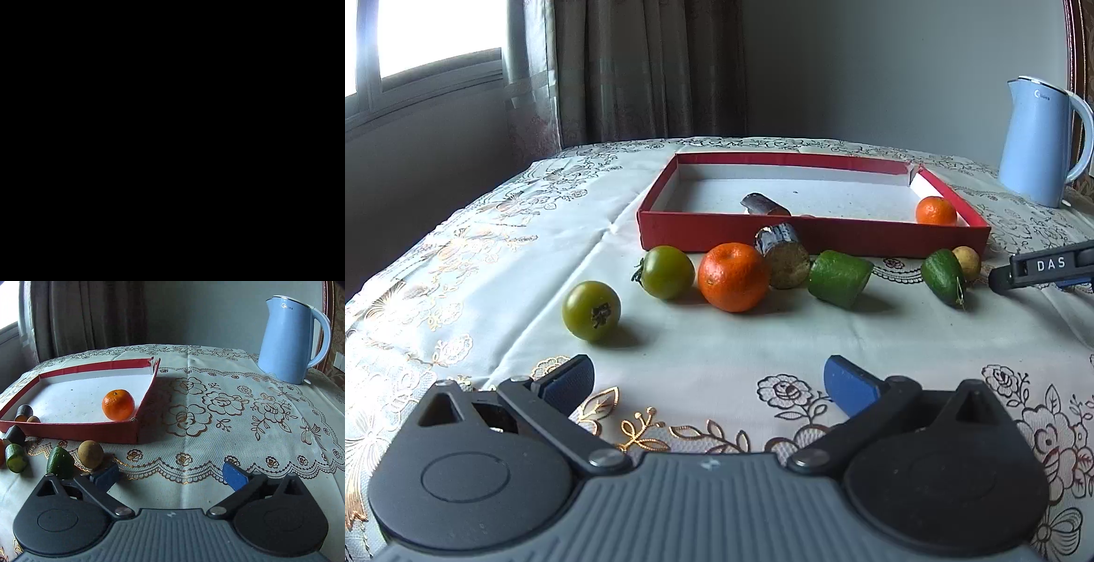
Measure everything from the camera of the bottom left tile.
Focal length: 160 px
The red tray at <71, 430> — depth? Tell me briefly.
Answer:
Roughly 16 cm from the viewpoint.
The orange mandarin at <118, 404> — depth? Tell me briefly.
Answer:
Roughly 19 cm from the viewpoint.
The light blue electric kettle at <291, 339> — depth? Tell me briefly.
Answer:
Roughly 28 cm from the viewpoint.
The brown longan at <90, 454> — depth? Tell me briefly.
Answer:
Roughly 14 cm from the viewpoint.
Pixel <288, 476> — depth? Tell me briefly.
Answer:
Roughly 7 cm from the viewpoint.
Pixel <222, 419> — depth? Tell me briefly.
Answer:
Roughly 22 cm from the viewpoint.
